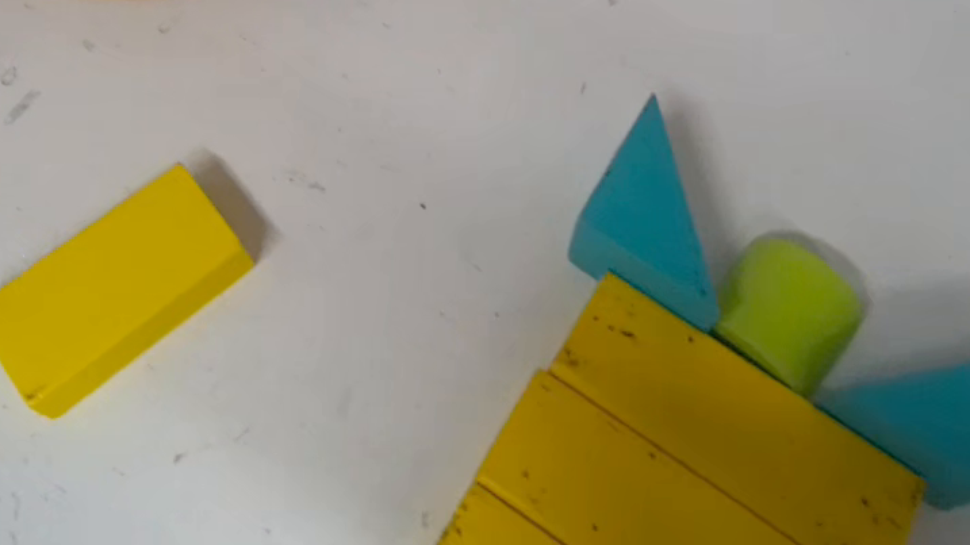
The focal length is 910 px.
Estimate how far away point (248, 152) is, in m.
0.259
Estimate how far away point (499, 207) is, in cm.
25.7
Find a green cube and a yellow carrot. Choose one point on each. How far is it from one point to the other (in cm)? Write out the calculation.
Green cube: at (785, 313), depth ≈ 23.2 cm
Yellow carrot: at (670, 510), depth ≈ 21.5 cm
Difference in the image plane ≈ 5.2 cm
Depth difference = 23.2 - 21.5 = 1.7 cm
Straight-line distance = √(difference in the image plane² + depth difference²) = √(5.2² + 1.7²) = 5.5 cm
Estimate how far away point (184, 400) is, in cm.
23.2
